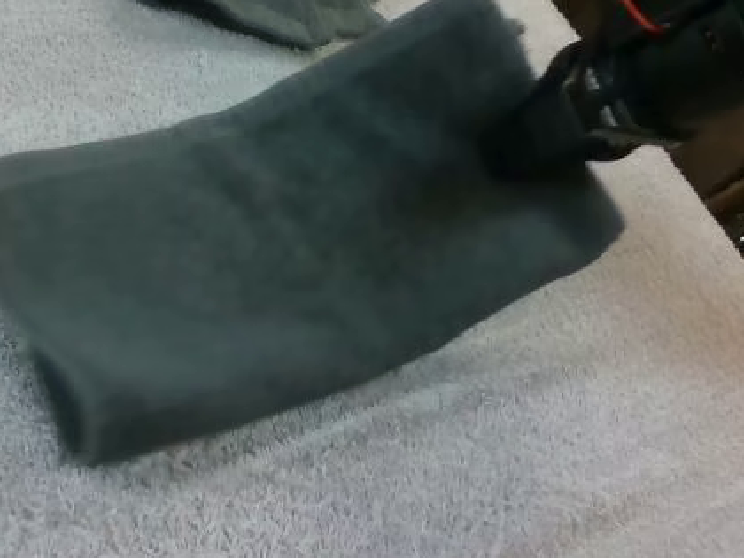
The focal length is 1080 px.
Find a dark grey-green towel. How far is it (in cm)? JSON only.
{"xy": [208, 273], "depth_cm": 47.1}
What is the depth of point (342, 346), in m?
0.485
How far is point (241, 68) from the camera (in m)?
0.566
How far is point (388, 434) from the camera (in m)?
0.481
